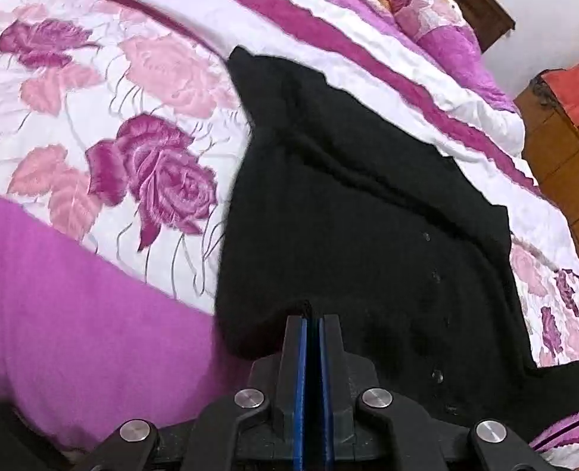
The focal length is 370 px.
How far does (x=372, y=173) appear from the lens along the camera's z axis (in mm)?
355

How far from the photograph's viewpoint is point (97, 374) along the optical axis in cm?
16.1

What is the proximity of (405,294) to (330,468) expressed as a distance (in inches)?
9.81

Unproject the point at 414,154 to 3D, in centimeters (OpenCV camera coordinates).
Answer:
(15.9, -10.3, 44.1)

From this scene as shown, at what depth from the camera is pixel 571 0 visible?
4.956 feet

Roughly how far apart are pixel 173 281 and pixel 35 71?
0.621 ft

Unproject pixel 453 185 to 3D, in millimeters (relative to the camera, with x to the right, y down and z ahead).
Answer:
(221, -68, 459)

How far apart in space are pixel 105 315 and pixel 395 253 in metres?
0.243

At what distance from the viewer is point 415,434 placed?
0.063 meters

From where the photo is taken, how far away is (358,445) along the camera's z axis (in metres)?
0.067

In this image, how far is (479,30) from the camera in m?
1.824

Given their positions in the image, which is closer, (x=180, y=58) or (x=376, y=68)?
(x=180, y=58)

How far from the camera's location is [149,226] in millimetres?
204

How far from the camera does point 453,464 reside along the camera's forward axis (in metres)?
0.059

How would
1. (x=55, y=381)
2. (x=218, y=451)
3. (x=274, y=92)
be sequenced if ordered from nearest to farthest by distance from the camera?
(x=218, y=451) → (x=55, y=381) → (x=274, y=92)

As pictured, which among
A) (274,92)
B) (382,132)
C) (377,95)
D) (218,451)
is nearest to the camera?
(218,451)

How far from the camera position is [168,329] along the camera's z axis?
7.38 inches

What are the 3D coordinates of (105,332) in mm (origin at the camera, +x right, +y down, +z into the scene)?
(-96, 50, 169)

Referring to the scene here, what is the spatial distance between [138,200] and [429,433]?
0.644 ft

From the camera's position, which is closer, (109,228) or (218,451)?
(218,451)

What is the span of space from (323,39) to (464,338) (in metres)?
0.518

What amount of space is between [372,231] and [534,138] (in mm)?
2260
